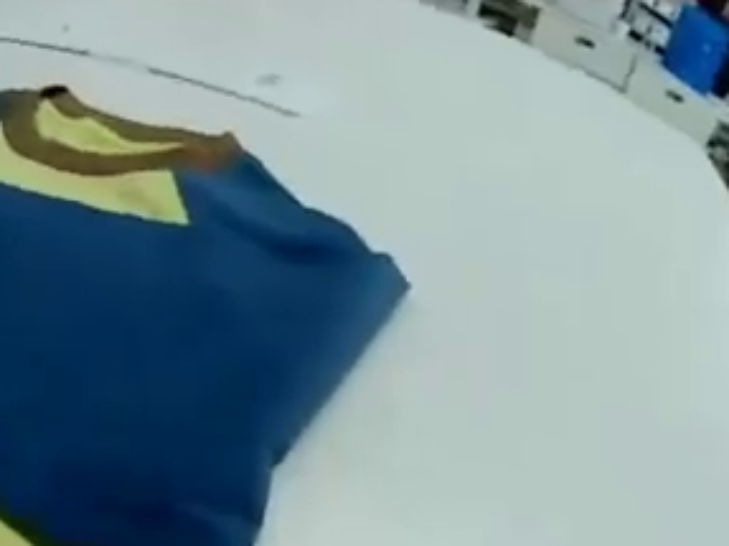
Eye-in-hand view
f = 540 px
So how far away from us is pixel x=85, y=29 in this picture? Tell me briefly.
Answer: That's 15.5 in.
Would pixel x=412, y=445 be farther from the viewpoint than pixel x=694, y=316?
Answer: no
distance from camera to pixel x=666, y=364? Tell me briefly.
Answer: It's roughly 10.1 in from the lens.
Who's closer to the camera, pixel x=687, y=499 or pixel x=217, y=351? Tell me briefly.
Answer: I'd say pixel x=217, y=351.
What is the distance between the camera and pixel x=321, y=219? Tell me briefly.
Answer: The depth is 9.3 in.
